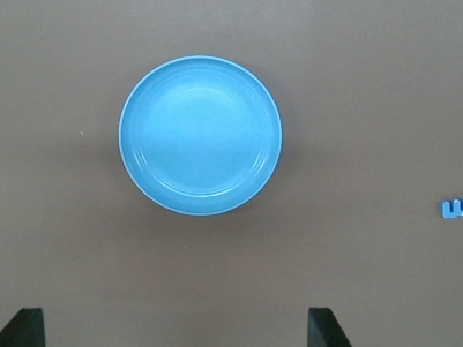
how much further forward from fingertips to the blue plate located at (200,134)
I need it in centimetres. 40.4 centimeters.
